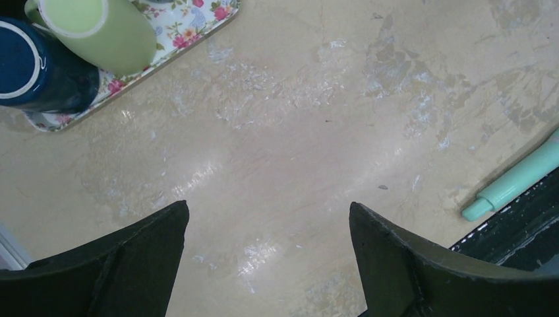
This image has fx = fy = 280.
Operator: Should an alarm that triggers when the blue-grey mug at (49,80) is left of the gripper in the camera view stay silent?
A. yes
B. no
Robot: B
Operator: Which direction, left or right, would the blue-grey mug at (49,80) travel in this view if relocated to the gripper's other side?
A. right
B. left
Robot: A
